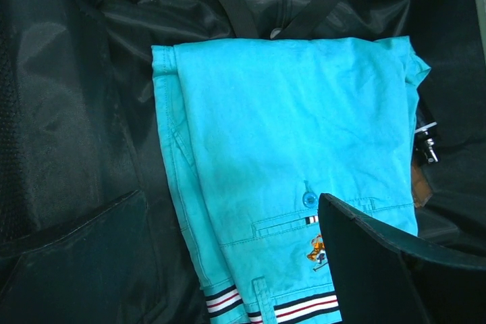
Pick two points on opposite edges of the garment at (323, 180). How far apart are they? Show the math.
True size ≈ 24.7 cm
Endpoints: (169, 182), (410, 179)
Size in pixels = sqrt((410 - 169)^2 + (182 - 179)^2) = 241 px
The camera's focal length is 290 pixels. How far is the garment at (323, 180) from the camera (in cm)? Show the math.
Distance from the camera = focal length * true size / size in pixels = 290 * 24.7 / 241 = 29.7 cm
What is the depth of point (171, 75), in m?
0.28
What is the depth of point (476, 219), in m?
0.33
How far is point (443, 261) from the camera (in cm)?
6.3
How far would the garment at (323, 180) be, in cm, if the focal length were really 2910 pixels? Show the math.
Distance from the camera = focal length * true size / size in pixels = 2910 * 24.7 / 241 = 298.2 cm
